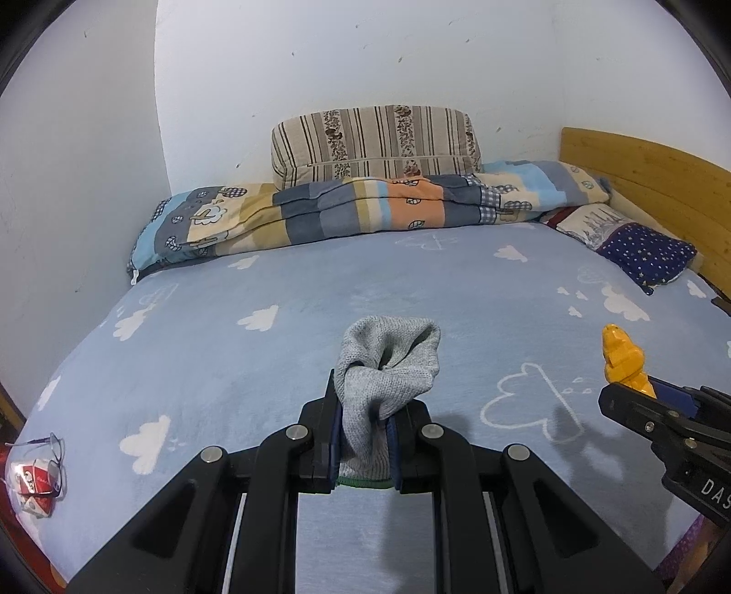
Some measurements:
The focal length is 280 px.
Depth-wise, the surface at (222, 175) or the surface at (501, 340): which comes first?

Of the surface at (222, 175) and the surface at (501, 340), the lower depth value goes to the surface at (501, 340).

Which is further off, the surface at (398, 421) or the surface at (150, 376)?

Of the surface at (398, 421) and the surface at (150, 376), the camera is farther from the surface at (150, 376).

In this image, which is closer: the surface at (515, 414) or the surface at (299, 116)?

Looking at the surface at (515, 414) and the surface at (299, 116), what sits nearer the lens is the surface at (515, 414).

What distance separates the surface at (320, 80) from the camera?

The scene depth at the surface at (320, 80) is 83.6 cm.

how far apart the surface at (320, 80) and the surface at (150, 376)

A straight line from the surface at (320, 80) to the surface at (150, 376) would be 112.3 cm long.

Any idea how far the surface at (515, 414) is from the surface at (299, 116)?

The distance separating the surface at (515, 414) and the surface at (299, 116) is roughly 106.3 cm.

